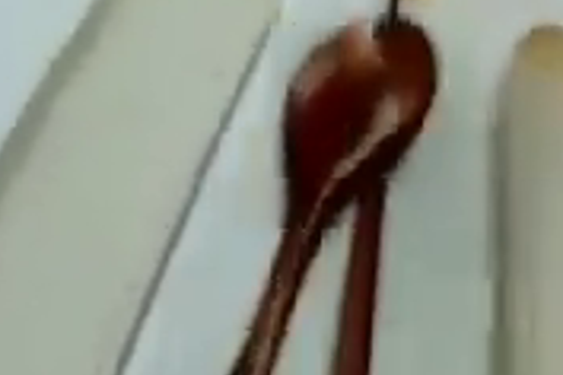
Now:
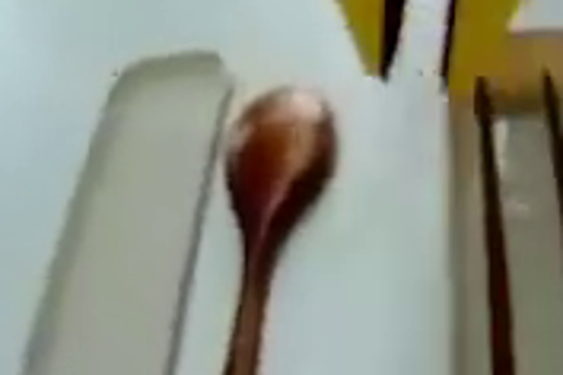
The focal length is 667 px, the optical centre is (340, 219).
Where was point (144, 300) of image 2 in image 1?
[106, 234]
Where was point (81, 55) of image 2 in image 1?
out of view
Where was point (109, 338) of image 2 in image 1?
[52, 276]
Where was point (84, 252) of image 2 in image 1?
[26, 150]
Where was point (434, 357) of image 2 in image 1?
out of view
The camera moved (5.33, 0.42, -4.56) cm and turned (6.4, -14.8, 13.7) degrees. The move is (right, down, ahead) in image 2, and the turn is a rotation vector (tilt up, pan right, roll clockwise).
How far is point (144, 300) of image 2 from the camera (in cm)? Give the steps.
In image 1: (106, 234)
Lens distortion: too large to triangulate
Depth ~ 21.4 cm
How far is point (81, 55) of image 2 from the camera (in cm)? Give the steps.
In image 1: out of view, so can't triangulate
Depth ~ 30.1 cm
